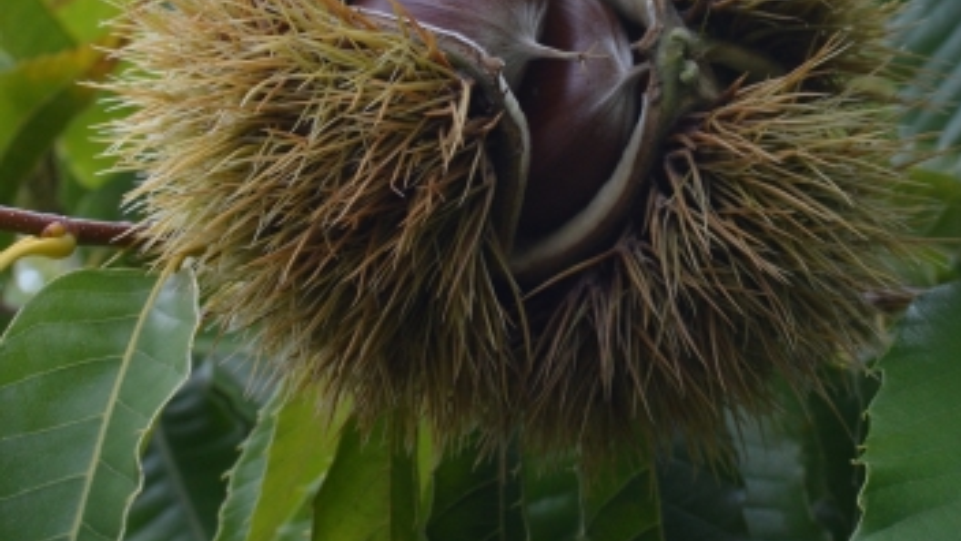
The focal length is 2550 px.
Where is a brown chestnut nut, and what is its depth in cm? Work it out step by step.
Position in the image: (577, 110)
Opposite edges: (555, 228), (596, 1)
Apparent span = sqrt((596 - 555)^2 + (228 - 1)^2) = 231 px
True span ≈ 2.5 cm
Depth = focal length * true span / apparent span = 2550 * 2.5 / 231 = 27.6 cm
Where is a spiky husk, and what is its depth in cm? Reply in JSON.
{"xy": [408, 129], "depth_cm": 27.1}
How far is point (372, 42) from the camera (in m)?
0.274
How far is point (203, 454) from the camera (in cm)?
36.7
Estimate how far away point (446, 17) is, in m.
0.282
